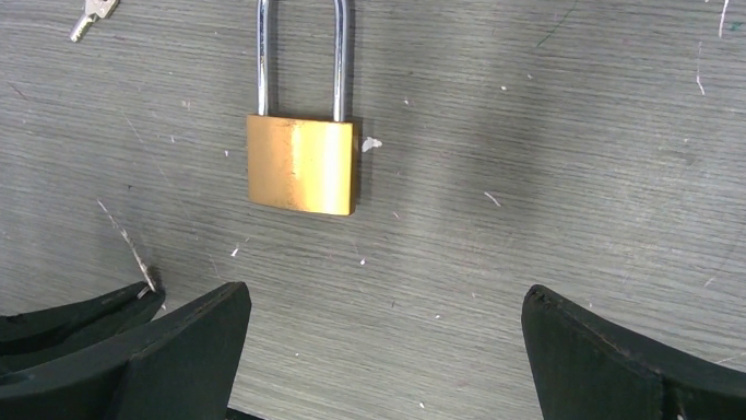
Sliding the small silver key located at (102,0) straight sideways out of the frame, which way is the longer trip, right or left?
right

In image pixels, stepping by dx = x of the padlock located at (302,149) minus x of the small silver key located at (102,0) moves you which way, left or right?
right

